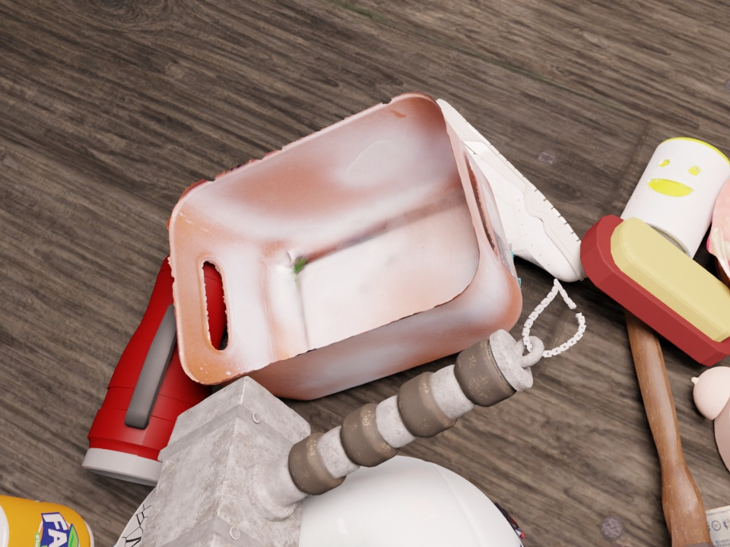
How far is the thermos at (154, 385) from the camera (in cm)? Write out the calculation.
Edges: (213, 265), (116, 478)
Physical size across the view ≈ 21.1 cm
Size in the image = √((213 − 116)² + (478 − 265)²) = 234 px
Focal length ≈ 700 px
Depth = focal length × physical size / size in the image = 700 × 21.1 / 234 = 63.1 cm
